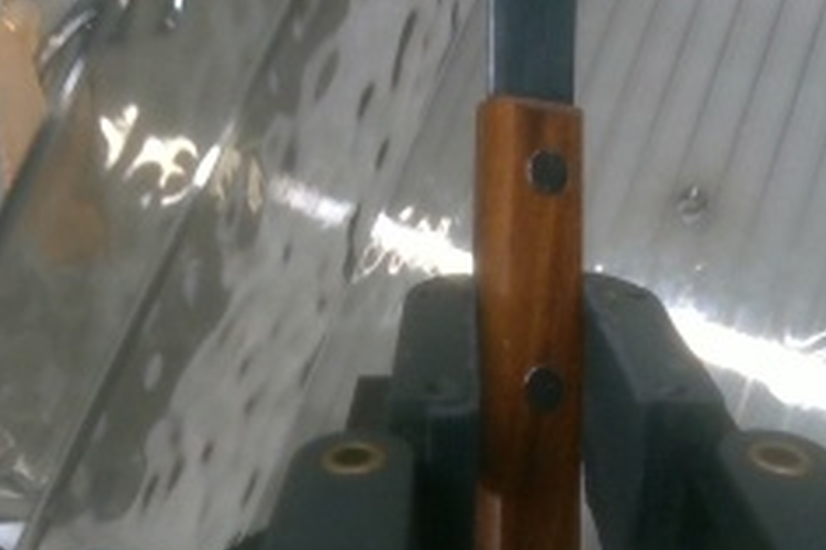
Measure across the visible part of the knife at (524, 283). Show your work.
True size ≈ 1.2 cm
Opposite edges: (475, 282), (584, 285)
Size in the image = sqrt((584 - 475)^2 + (285 - 282)^2) = 109 px
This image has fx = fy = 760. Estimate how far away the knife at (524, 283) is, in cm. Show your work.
Depth = focal length * true size / size in the image = 760 * 1.2 / 109 = 8.4 cm
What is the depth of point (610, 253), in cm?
19.0
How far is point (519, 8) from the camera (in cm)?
8.3
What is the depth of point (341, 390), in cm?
19.2
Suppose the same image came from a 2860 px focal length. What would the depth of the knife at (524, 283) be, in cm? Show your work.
Depth = focal length * true size / size in the image = 2860 * 1.2 / 109 = 31.5 cm
